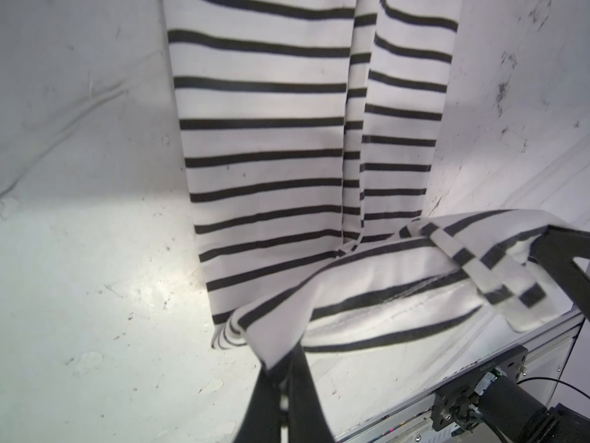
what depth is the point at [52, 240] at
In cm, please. 12.3
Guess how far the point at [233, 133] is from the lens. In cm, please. 14.4
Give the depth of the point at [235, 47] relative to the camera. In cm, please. 13.2
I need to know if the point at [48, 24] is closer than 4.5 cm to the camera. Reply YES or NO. NO.
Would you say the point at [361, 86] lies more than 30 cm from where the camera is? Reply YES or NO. NO.
